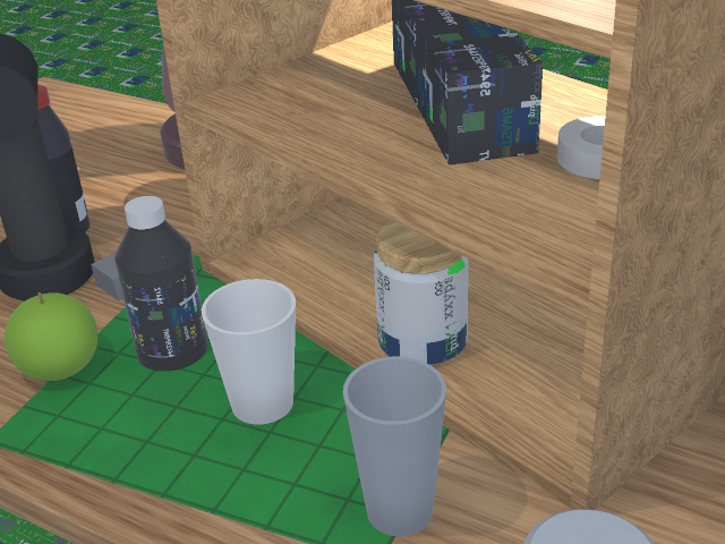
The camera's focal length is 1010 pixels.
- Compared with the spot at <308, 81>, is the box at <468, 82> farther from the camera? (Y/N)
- N
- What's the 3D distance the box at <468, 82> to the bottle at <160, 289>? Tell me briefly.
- Estimated: 293 mm.
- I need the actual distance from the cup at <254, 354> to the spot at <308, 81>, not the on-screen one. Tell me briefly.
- My estimate is 280 mm.
